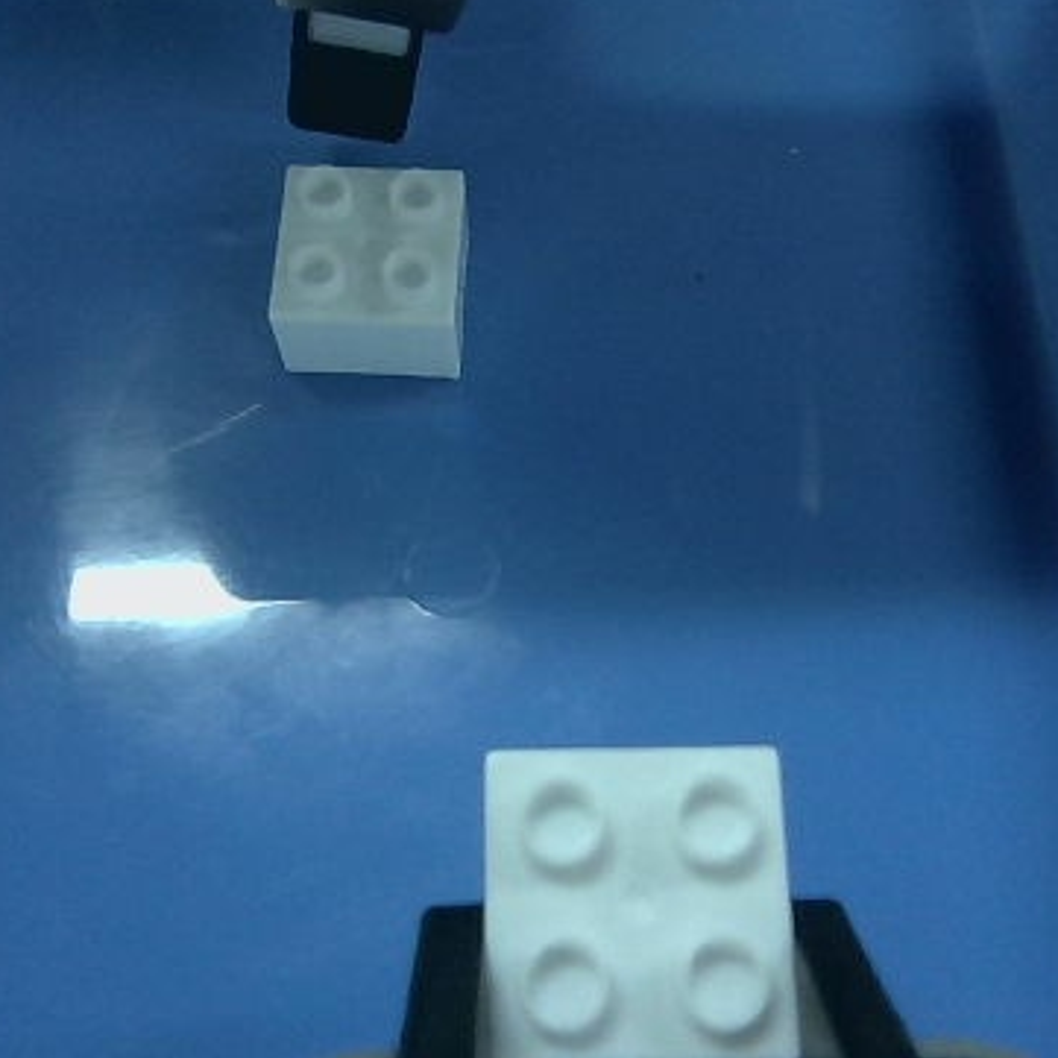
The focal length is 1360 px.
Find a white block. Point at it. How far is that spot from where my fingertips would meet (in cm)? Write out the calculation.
Where the fingertips would meet: pixel (630, 989), depth ≈ 16.0 cm
White block: pixel (637, 895), depth ≈ 13.9 cm
Forward = object depth - fingertip depth = 13.9 - 16.0 = -2.1 cm
Right of the fingertips ≈ -0.1 cm
Down from the fingertips ≈ -1.7 cm
Straight-line distance = √(forward² + right² + down²) = √((-2.1)² + (-0.1)² + (-1.7)²) = 2.7 cm
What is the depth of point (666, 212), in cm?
26.4
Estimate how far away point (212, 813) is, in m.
0.218
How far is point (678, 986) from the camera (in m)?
0.134
